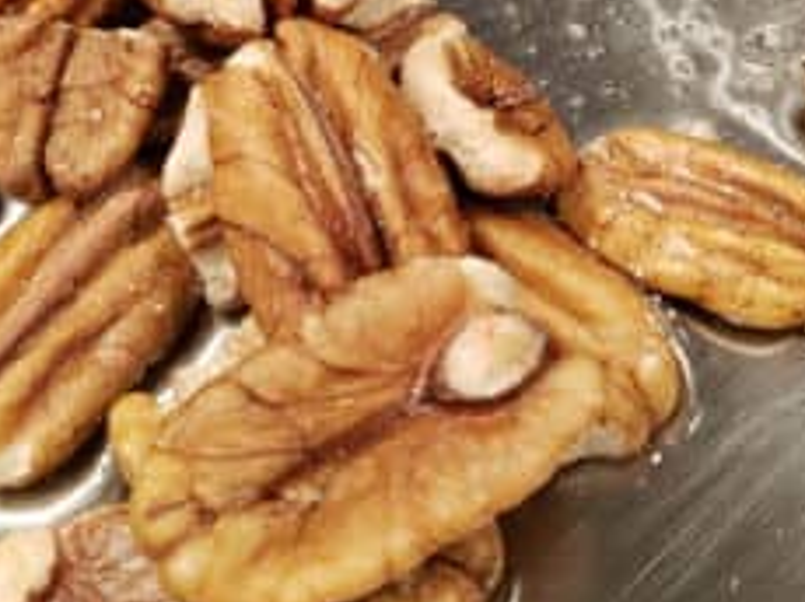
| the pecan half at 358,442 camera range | 0.17 m |
